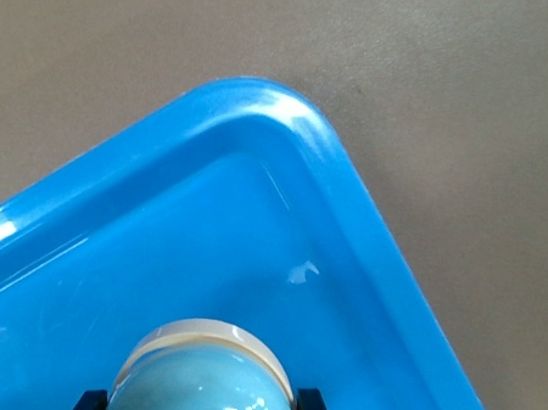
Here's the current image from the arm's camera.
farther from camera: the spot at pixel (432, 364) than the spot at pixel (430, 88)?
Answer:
no
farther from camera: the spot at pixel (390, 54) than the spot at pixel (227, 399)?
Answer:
yes
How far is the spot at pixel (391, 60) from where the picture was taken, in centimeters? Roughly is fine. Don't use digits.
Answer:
twenty centimetres
